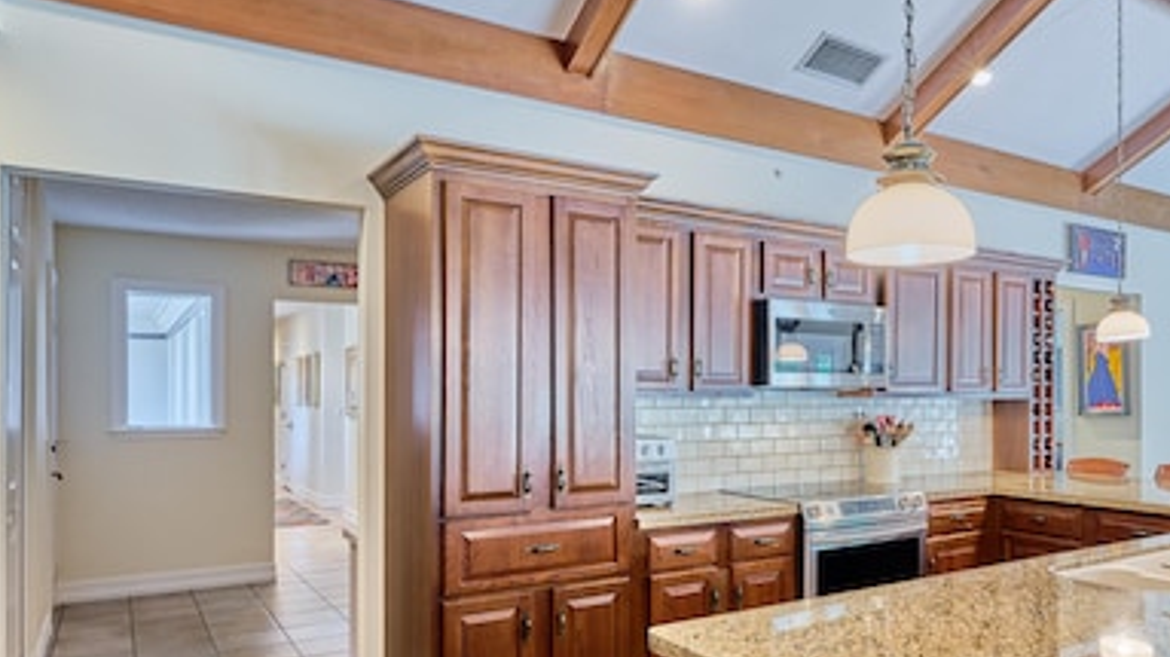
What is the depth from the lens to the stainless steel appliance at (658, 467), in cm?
397.7
